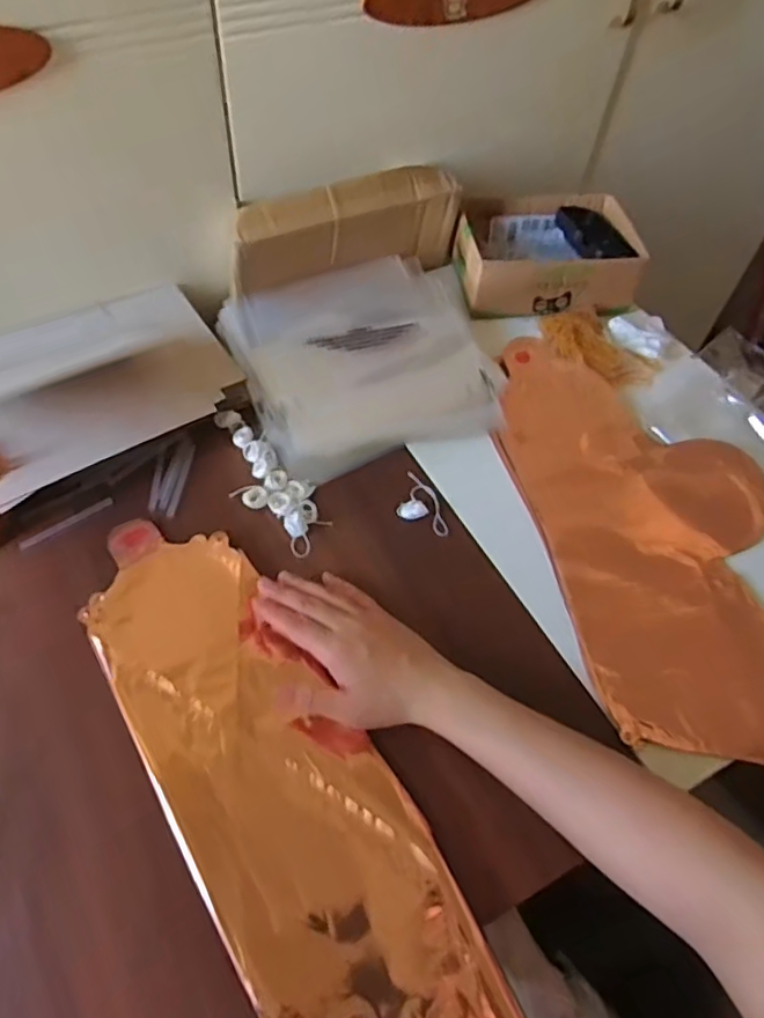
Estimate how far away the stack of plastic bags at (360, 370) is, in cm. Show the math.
Endpoints: (263, 434), (496, 364)
True size ≈ 24.4 cm
Apparent size = √((496 - 263)² + (434 - 364)²) = 243 px
Focal length ≈ 660 px
Depth = focal length × true size / apparent size = 660 × 24.4 / 243 = 66.3 cm
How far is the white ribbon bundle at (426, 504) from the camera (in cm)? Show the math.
Endpoints: (397, 507), (450, 531)
True size ≈ 5.1 cm
Apparent size = √((450 - 397)² + (531 - 507)²) = 58 px
Depth = focal length × true size / apparent size = 660 × 5.1 / 58 = 58.0 cm
